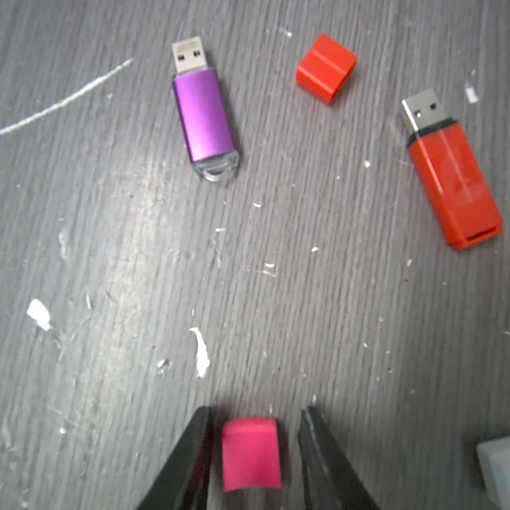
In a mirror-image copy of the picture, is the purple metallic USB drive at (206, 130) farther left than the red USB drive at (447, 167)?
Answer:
No.
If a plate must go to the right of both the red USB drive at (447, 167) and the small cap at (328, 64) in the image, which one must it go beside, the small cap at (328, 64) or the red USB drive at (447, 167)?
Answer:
The red USB drive.
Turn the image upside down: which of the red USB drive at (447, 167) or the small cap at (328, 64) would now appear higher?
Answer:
The red USB drive.
